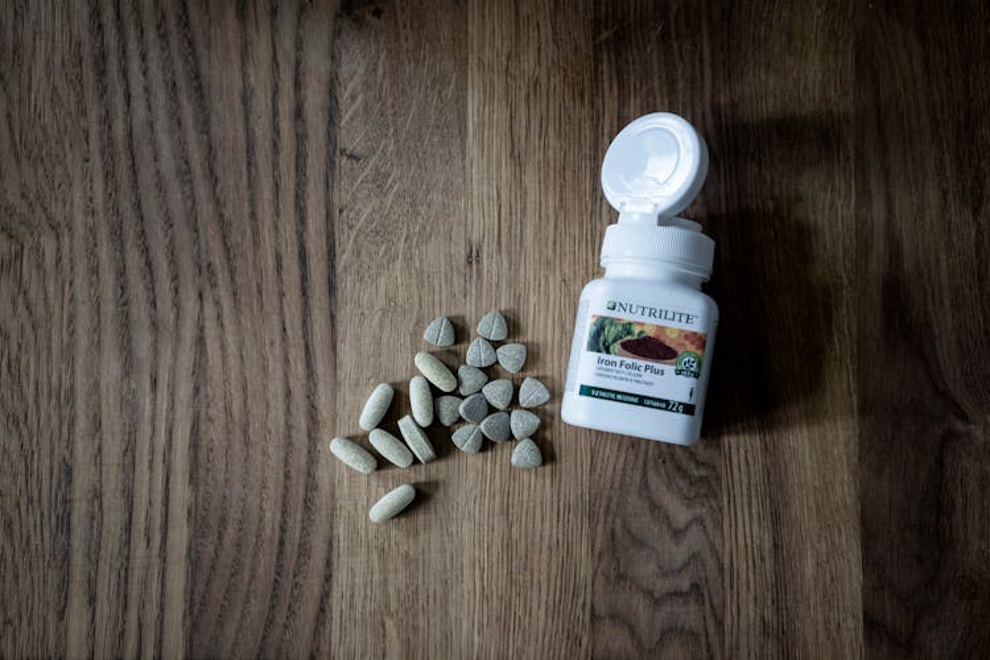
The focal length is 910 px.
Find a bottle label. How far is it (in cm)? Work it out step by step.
Pixel: (639, 354)
Opposite edges: (574, 343), (704, 364)
Size in the image = √((704 − 574)² + (364 − 343)²) = 132 px
True size ≈ 4.9 cm
Distance = focal length × true size / size in the image = 910 × 4.9 / 132 = 33.8 cm
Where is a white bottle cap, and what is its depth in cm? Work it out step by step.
Pixel: (656, 193)
Opposite edges: (650, 115), (661, 260)
Size in the image = √((661 − 650)² + (260 − 115)²) = 145 px
True size ≈ 5.6 cm
Distance = focal length × true size / size in the image = 910 × 5.6 / 145 = 35.1 cm
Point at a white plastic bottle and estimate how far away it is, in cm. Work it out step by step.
Pixel: (648, 292)
Opposite edges: (635, 434), (664, 112)
Size in the image = √((664 − 635)² + (434 − 112)²) = 323 px
True size ≈ 12.3 cm
Distance = focal length × true size / size in the image = 910 × 12.3 / 323 = 34.7 cm
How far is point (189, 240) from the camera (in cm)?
38.5
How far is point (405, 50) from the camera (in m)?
0.385
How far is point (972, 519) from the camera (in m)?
0.373
